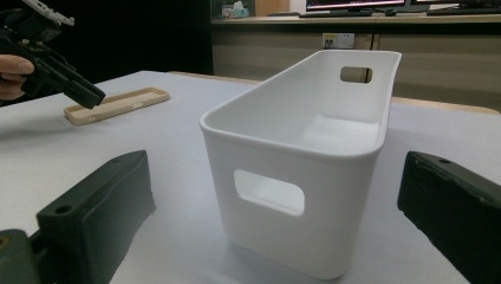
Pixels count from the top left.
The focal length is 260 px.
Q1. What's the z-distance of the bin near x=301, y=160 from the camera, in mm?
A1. roughly 117 mm

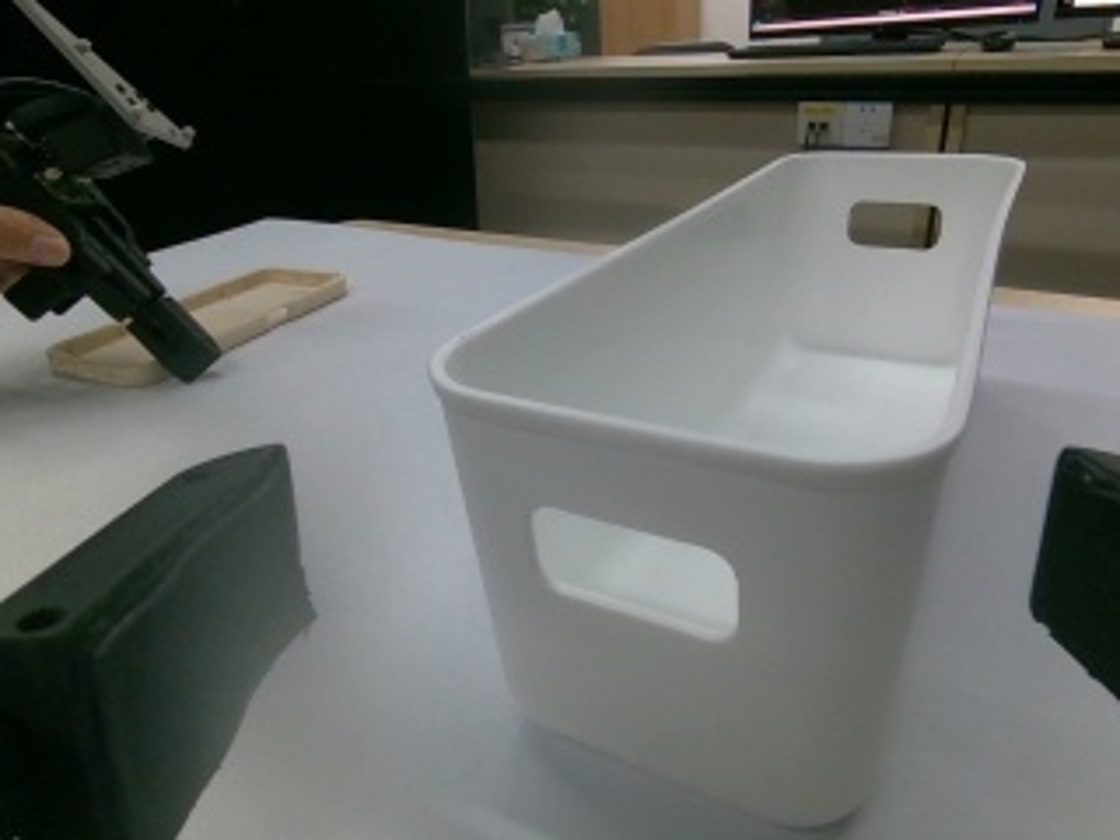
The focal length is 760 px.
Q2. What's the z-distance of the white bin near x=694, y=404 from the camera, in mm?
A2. roughly 285 mm

